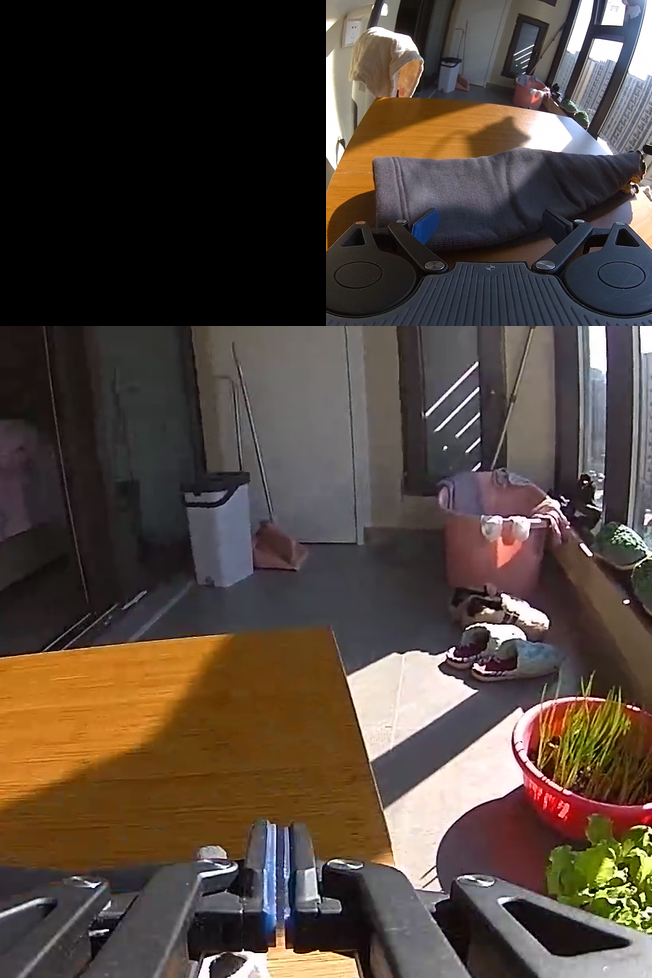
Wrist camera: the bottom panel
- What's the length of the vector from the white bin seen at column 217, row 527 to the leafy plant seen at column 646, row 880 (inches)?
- Around 69.5 inches.
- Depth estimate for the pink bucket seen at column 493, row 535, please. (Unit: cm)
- Around 171.4 centimetres.
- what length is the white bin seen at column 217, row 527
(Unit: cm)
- Around 43.3 centimetres.
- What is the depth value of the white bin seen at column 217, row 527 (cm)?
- Around 205.1 centimetres.
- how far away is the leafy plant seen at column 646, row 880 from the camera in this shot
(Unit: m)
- Around 0.659 metres.
